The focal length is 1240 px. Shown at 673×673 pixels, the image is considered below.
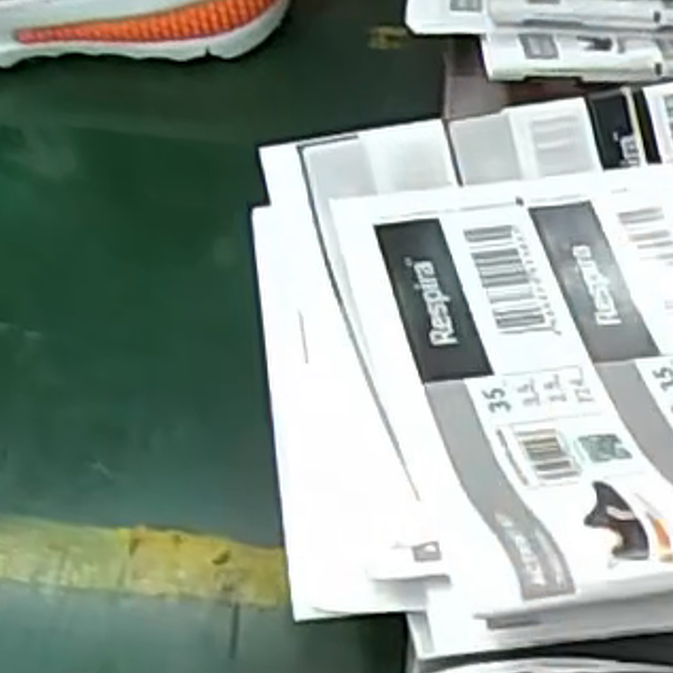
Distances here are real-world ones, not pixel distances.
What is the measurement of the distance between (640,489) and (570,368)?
4.3 centimetres

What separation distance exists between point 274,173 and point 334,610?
0.14 metres

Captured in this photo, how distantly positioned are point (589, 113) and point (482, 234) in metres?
0.06

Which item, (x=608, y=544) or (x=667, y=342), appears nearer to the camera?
(x=608, y=544)

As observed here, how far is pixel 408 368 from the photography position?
0.30 meters

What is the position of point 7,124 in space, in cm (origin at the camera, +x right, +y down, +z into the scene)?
(-12.8, -8.3, 47.9)

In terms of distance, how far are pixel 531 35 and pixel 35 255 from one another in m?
0.23

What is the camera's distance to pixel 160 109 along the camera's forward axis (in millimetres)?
481

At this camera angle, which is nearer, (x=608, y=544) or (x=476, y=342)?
(x=608, y=544)

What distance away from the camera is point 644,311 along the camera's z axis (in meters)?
0.32

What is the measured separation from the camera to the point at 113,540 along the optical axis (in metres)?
0.33

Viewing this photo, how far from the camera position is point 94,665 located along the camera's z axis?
1.028ft

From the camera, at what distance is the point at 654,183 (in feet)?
1.13

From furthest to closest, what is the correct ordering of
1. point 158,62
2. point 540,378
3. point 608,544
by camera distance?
point 158,62, point 540,378, point 608,544

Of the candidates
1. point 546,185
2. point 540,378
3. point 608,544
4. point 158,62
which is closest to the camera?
point 608,544

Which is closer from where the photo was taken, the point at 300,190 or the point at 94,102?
the point at 300,190

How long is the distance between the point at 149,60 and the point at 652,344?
237mm

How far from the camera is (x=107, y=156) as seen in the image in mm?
496

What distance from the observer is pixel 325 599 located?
0.28m

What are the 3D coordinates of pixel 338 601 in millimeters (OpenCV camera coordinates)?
(0, 58, 275)

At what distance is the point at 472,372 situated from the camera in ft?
0.99

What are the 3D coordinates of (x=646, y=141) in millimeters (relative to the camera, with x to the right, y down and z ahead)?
(91, -57, 362)

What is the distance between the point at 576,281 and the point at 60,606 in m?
0.16
